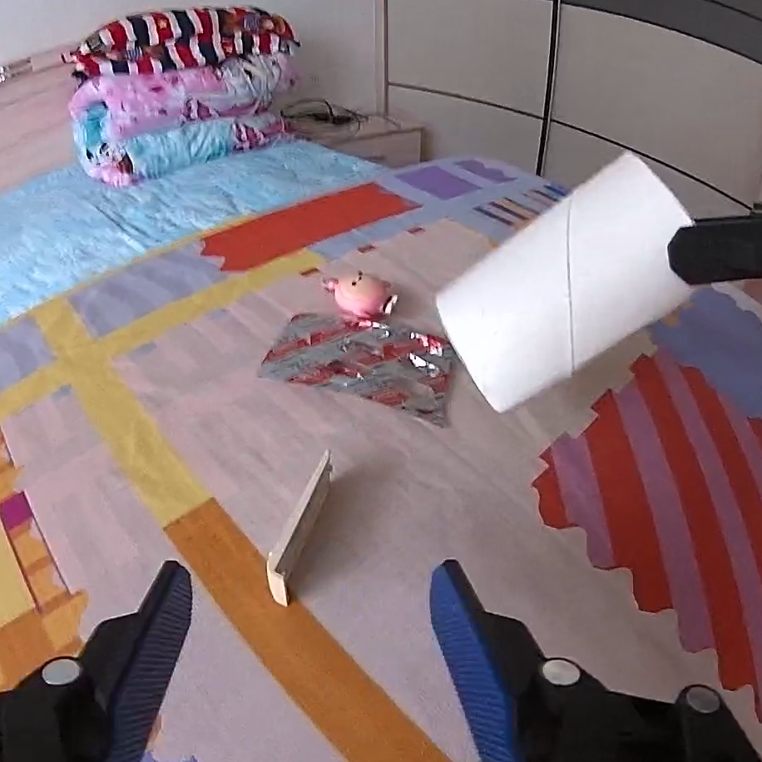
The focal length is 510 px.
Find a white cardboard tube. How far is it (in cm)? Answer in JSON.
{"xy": [561, 281], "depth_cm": 14.6}
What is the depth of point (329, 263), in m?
0.33
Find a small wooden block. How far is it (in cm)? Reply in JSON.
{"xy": [301, 535], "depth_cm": 18.7}
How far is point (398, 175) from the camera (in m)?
0.44
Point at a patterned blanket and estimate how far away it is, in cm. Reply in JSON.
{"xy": [383, 710], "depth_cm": 15.4}
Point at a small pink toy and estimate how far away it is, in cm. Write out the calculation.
Position in the image: (362, 294)
Endpoints: (325, 284), (393, 307)
Apparent size = √((393 − 325)² + (307 − 284)²) = 72 px
Physical size ≈ 4.1 cm
Distance = focal length × physical size ÷ apparent size = 510 × 4.1 ÷ 72 = 29.0 cm
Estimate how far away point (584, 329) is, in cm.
14.9
